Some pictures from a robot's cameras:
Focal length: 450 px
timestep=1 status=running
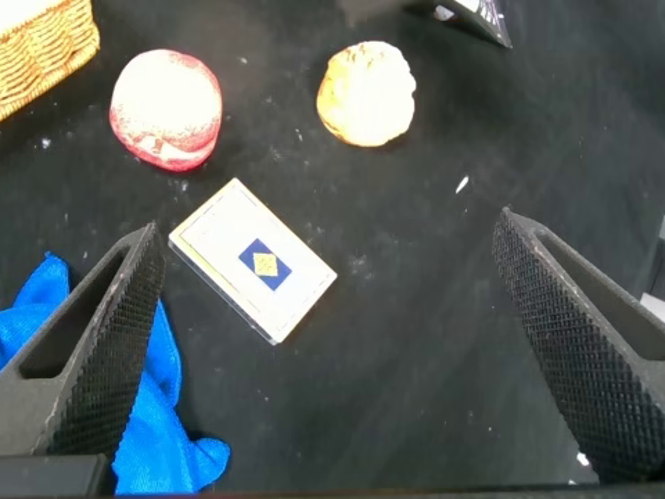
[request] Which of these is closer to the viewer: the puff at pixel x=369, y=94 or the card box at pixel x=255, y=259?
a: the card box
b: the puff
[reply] a
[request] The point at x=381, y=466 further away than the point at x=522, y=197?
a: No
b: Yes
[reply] a
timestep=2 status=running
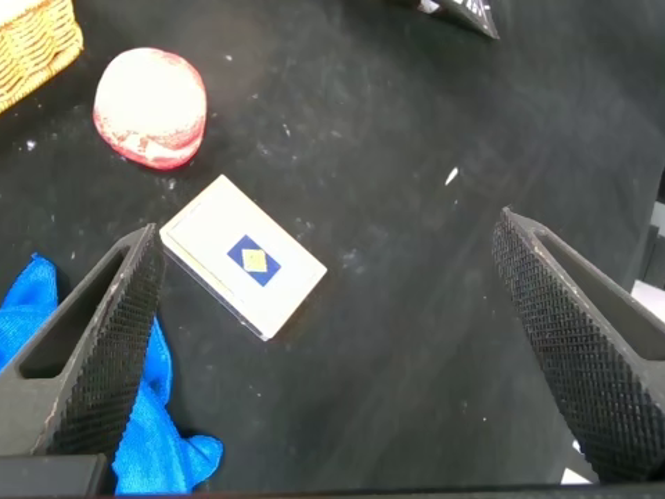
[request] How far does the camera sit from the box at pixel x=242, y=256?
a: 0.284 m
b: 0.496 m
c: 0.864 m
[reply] a
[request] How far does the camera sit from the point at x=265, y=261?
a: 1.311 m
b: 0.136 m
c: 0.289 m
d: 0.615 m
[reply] c
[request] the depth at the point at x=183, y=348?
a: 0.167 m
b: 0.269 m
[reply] b
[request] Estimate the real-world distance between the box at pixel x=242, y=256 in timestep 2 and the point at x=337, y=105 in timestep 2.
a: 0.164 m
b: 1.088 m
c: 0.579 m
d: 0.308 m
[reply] a
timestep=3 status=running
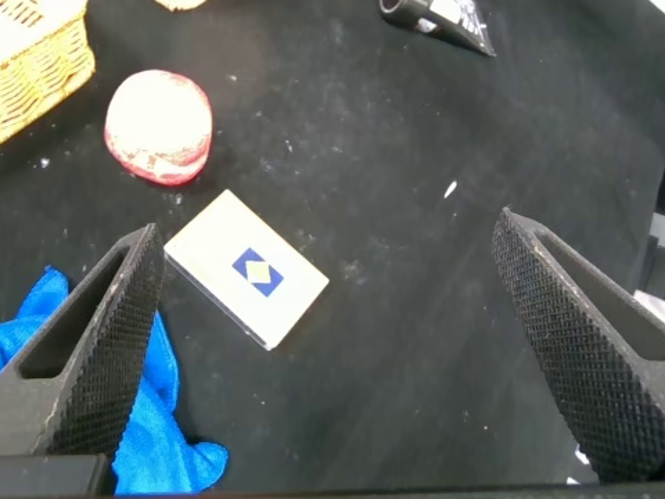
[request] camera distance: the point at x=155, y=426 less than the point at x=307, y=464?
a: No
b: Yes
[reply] b
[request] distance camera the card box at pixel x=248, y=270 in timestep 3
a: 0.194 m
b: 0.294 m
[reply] b
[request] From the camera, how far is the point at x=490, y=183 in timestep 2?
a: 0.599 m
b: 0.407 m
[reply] b
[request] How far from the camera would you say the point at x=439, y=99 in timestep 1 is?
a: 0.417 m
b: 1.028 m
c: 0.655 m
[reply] a
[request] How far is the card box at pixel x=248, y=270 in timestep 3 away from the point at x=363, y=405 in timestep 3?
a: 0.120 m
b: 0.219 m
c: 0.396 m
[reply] a
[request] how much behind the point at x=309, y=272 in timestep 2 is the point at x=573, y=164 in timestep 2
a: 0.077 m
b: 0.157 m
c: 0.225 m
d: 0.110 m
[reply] b
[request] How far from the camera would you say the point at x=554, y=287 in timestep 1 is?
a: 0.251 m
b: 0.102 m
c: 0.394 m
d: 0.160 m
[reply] b
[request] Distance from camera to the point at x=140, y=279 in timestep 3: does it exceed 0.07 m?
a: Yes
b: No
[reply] a
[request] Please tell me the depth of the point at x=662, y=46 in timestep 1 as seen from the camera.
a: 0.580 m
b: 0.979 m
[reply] a
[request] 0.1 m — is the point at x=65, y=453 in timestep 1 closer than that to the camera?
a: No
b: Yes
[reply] b
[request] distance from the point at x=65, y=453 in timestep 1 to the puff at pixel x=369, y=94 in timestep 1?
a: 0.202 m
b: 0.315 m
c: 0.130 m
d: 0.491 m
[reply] b
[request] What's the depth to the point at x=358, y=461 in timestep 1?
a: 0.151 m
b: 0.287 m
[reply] b
